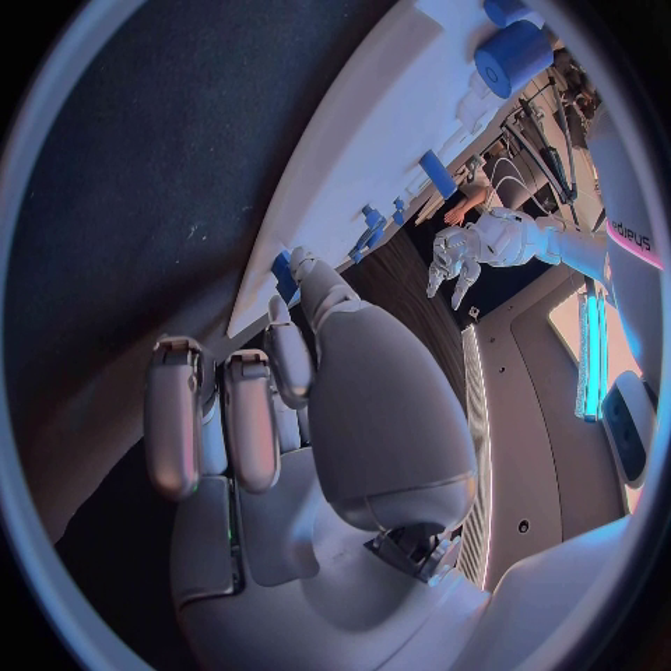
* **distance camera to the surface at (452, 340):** 210.0 cm
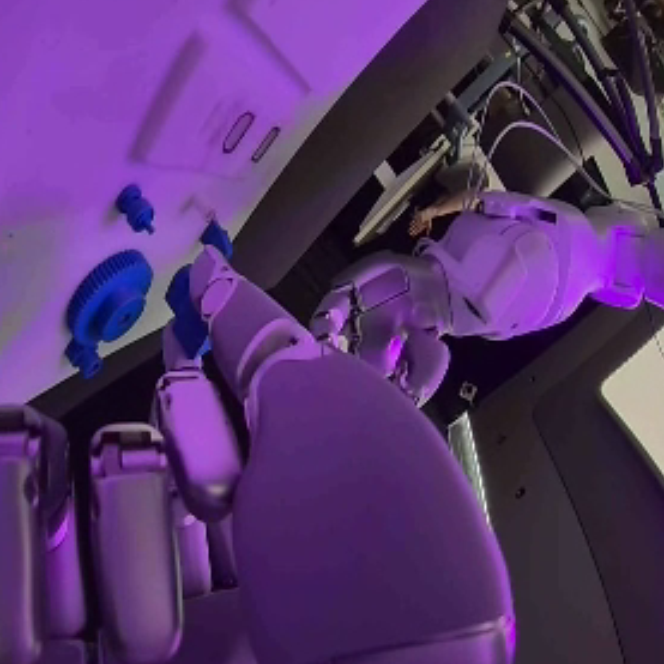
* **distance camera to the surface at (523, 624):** 121.3 cm
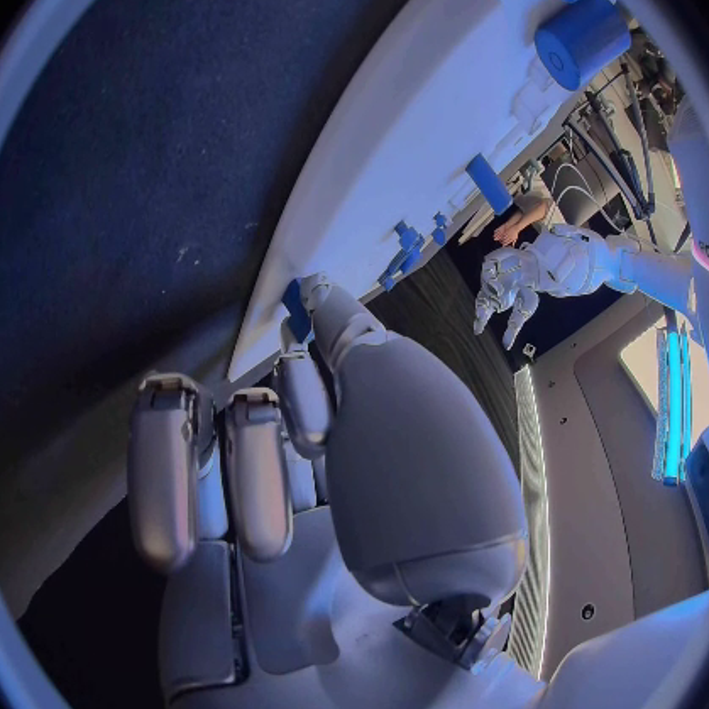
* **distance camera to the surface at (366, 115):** 5.9 cm
